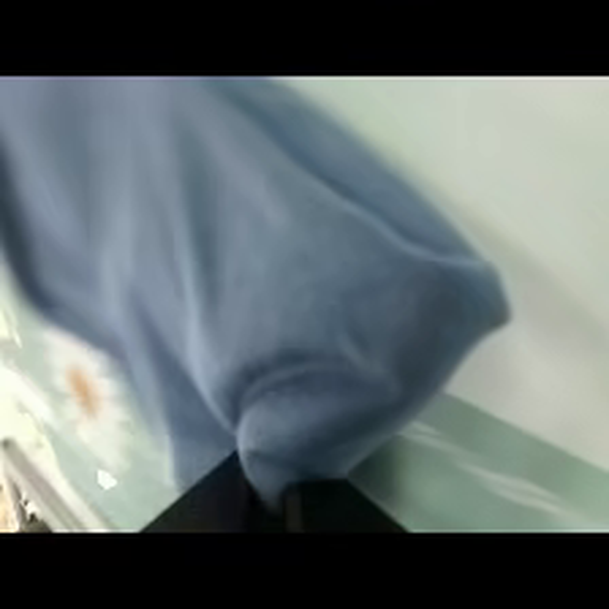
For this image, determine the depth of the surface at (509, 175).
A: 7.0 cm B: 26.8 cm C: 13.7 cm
C
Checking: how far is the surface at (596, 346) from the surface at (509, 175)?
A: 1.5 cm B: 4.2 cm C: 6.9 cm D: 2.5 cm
B
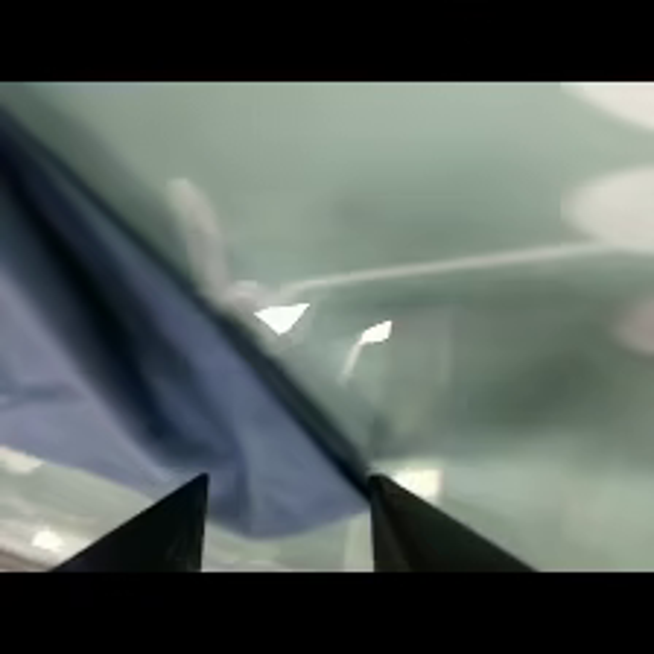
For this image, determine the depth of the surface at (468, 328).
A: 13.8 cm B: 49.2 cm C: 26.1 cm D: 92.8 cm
A
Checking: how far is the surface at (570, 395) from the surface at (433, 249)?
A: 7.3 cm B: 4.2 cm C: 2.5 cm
B
